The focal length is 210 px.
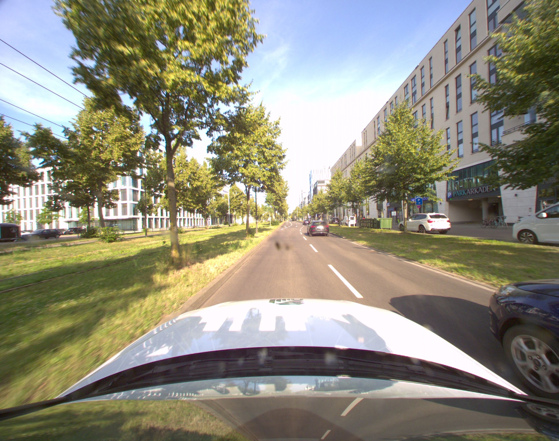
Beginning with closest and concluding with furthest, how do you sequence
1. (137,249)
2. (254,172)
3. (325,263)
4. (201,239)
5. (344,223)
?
(325,263), (137,249), (254,172), (201,239), (344,223)

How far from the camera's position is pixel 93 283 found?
16.5 feet

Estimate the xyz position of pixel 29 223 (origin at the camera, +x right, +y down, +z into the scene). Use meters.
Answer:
(-72.63, 1.14, 59.71)

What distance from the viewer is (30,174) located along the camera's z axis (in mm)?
19086

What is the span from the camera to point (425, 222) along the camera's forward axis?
53.2ft

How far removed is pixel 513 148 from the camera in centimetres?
843

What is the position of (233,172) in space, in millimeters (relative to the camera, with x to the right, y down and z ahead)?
(-3441, -3234, 14526)

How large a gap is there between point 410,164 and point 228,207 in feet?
127

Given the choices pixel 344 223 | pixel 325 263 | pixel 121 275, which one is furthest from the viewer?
pixel 344 223

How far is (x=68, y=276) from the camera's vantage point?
5713 mm

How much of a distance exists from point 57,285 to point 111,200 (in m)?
28.8

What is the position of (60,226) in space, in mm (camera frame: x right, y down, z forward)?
(-59509, 1997, 55874)

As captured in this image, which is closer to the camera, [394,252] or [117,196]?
[394,252]

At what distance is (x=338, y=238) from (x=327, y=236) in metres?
2.14

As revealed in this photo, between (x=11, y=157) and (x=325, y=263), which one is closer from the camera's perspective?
(x=325, y=263)

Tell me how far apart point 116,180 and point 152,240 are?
5.35 meters

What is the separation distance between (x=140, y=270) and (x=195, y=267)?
1.68 m

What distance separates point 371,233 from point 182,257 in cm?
1589

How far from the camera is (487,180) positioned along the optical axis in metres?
8.11

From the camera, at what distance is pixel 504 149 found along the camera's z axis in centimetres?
868

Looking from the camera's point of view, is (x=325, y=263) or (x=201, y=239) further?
(x=201, y=239)

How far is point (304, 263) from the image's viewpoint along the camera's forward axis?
23.8 feet

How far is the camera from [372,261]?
303 inches
